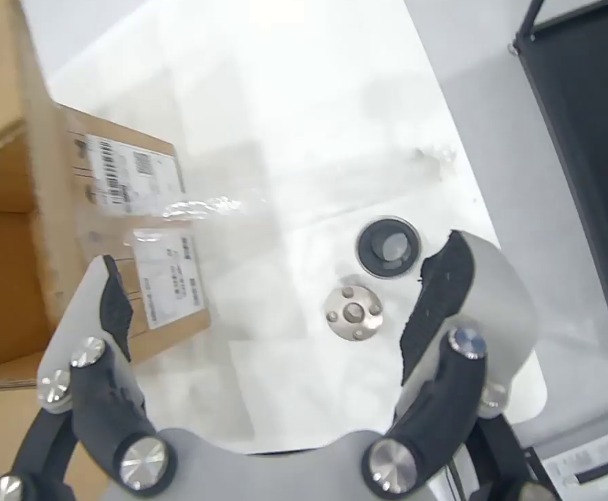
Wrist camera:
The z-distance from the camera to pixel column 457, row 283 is 3.4 in.
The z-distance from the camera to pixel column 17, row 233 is 17.9 in.
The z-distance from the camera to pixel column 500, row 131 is 32.1 in.
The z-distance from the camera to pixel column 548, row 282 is 31.9 in.
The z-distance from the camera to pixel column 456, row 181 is 12.3 in.
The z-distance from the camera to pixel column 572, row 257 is 31.1 in.
